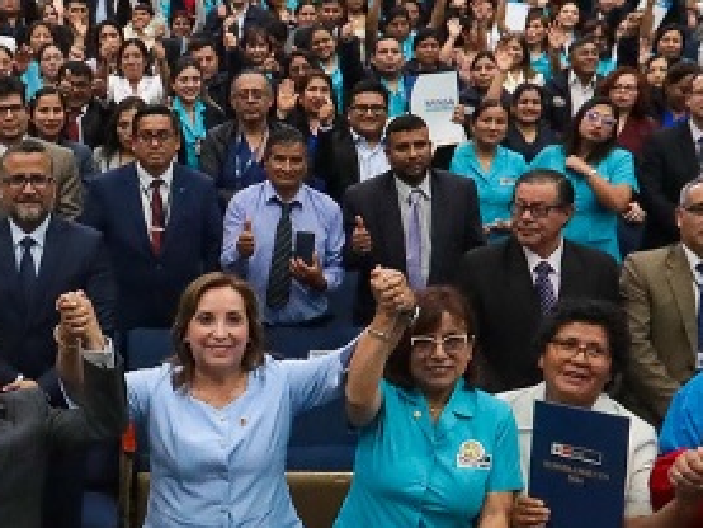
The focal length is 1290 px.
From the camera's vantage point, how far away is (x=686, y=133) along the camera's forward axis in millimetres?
6247

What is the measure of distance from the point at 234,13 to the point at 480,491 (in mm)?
8151

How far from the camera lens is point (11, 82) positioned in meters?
5.30

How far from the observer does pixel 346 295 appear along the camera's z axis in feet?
17.2

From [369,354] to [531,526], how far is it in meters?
0.52

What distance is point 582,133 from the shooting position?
5.79 metres

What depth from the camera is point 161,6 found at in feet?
38.3

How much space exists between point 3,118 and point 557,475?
3160mm

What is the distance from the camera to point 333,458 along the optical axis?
471cm

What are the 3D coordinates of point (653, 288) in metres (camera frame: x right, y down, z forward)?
(0.90, 0.09, 4.34)

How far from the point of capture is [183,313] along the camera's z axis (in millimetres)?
2852

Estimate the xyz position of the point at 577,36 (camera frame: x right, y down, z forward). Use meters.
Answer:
(1.41, -1.48, 9.17)

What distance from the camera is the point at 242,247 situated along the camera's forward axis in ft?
15.9

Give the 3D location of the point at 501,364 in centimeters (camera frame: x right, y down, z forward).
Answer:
(47, 34, 446)

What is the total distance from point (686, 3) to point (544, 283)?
29.9 feet

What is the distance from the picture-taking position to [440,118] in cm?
640

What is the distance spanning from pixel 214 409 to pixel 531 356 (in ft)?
6.00
